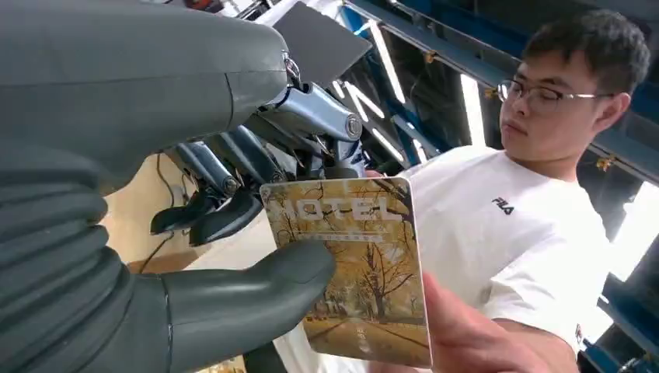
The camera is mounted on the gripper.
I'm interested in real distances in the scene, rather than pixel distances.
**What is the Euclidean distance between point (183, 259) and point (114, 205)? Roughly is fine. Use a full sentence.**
Point (183, 259) and point (114, 205) are 16 centimetres apart.

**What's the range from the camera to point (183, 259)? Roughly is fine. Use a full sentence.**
In this image, the depth of point (183, 259) is roughly 64 centimetres.

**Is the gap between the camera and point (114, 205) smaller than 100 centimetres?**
yes

